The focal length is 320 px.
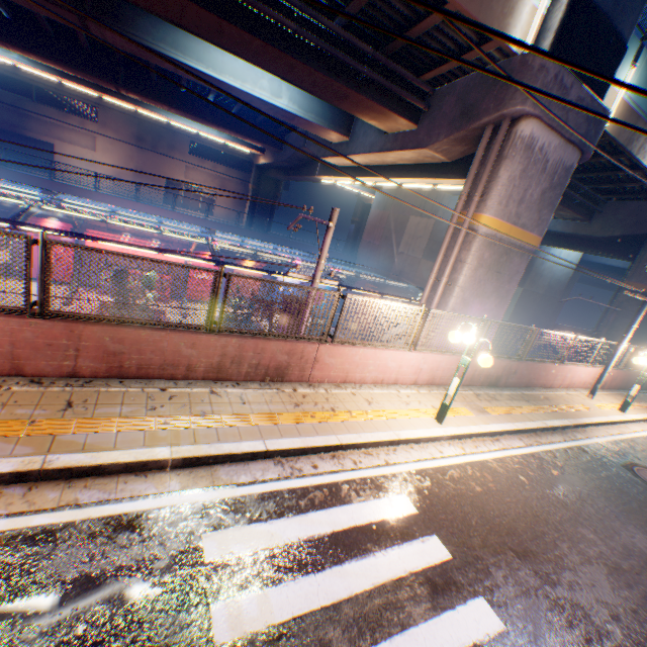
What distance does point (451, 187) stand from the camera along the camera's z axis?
13.4 meters

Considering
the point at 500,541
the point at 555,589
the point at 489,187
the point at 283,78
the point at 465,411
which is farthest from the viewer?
the point at 283,78

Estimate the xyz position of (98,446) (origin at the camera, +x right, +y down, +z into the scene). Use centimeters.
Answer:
(-297, 162, 428)

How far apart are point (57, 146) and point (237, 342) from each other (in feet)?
149

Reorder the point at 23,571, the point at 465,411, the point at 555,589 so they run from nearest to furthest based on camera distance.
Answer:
the point at 23,571
the point at 555,589
the point at 465,411

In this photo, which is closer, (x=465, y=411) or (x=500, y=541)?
(x=500, y=541)

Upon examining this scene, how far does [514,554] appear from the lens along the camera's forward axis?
4789mm

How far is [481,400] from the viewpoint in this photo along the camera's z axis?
9461 millimetres

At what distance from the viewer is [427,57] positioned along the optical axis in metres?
10.7

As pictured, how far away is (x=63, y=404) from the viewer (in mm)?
4785

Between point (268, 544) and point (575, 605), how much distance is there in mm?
4163

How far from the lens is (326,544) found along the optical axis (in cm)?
411

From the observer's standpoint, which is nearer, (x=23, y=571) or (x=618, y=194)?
(x=23, y=571)

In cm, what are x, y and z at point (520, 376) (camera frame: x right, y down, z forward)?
(684, 185, 1126)

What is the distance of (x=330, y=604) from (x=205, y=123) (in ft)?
93.6

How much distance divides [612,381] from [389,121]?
15.1 metres

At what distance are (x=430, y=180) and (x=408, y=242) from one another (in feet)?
44.7

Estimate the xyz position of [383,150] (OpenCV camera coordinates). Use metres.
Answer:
(2.61, -7.52, 14.02)

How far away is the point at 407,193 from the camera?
27.7m

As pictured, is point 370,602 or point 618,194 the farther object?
point 618,194

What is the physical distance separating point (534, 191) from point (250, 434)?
11.2 m

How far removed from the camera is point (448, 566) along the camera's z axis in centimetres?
429

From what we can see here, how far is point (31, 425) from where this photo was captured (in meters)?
4.29
